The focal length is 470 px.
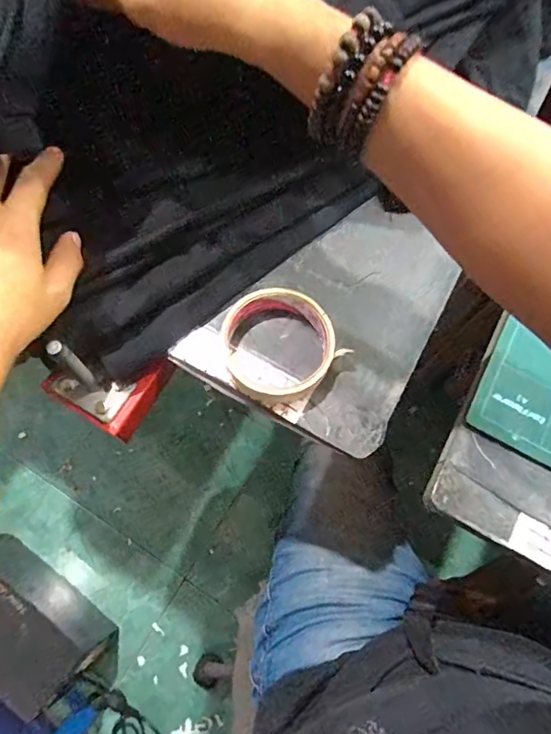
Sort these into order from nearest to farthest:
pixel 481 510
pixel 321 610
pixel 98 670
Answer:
pixel 481 510 → pixel 321 610 → pixel 98 670

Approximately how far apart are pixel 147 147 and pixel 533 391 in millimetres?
354

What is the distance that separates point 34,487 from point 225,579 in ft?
1.72

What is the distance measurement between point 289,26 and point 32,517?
1220 millimetres

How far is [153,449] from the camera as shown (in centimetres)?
120.8

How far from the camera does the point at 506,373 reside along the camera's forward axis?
0.38 m

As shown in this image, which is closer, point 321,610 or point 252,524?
point 321,610

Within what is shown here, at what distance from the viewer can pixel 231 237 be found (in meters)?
0.40

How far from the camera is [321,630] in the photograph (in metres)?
0.49

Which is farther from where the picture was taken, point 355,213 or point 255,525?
point 255,525

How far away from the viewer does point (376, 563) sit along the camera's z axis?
0.54 m

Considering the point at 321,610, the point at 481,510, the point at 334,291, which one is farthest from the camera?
the point at 321,610

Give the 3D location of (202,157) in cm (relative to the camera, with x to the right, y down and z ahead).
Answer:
(-5.8, -16.6, 37.4)

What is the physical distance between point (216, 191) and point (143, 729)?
116.9 cm

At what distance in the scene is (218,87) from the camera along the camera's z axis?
1.172 feet

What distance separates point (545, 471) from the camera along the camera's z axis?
0.36 metres

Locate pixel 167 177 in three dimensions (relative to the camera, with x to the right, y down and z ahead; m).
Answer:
(-0.084, -0.148, 0.370)

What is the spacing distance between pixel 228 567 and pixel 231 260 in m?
0.94

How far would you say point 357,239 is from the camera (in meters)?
0.42

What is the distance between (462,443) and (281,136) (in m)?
0.28

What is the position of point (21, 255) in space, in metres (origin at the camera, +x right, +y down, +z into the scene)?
(-0.157, -0.069, 0.292)

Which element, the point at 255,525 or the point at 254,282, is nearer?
the point at 254,282

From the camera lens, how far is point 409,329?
39.6 cm
